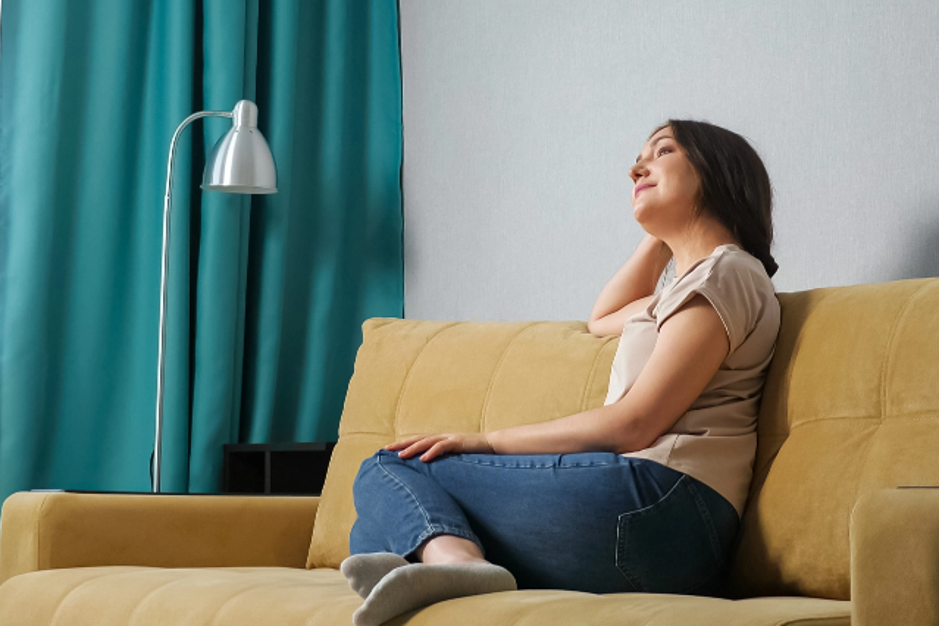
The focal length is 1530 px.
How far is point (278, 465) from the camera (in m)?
3.254
